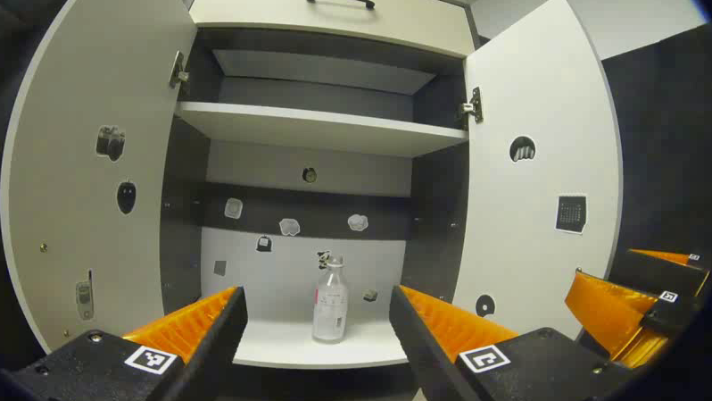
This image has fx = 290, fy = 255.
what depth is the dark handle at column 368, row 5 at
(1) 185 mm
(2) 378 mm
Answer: 2
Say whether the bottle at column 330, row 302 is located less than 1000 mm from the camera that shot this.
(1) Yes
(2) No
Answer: 1
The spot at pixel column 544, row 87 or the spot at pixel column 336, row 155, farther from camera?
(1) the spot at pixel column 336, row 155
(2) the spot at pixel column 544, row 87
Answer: 1
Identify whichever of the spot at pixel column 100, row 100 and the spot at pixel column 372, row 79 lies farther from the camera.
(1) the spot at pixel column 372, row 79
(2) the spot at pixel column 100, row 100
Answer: 1
